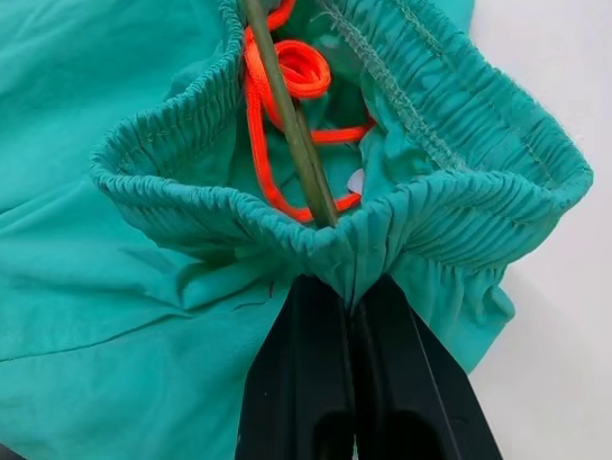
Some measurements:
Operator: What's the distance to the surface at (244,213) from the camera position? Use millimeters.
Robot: 75 mm
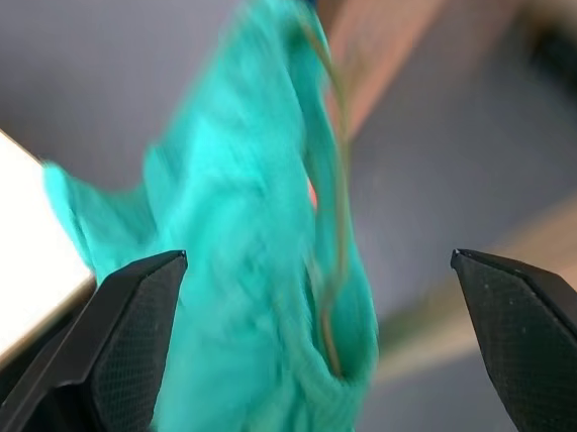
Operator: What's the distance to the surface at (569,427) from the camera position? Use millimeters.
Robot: 67 mm
